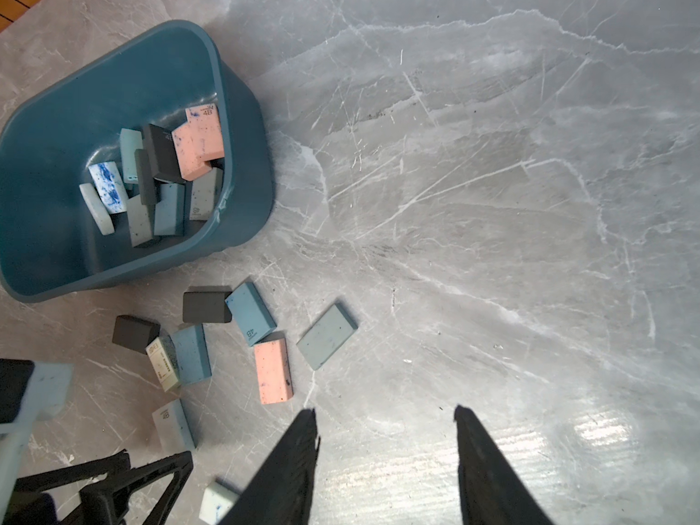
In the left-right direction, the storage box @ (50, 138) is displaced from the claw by 32 centimetres left.
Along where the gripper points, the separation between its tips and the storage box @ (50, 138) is 24 centimetres.
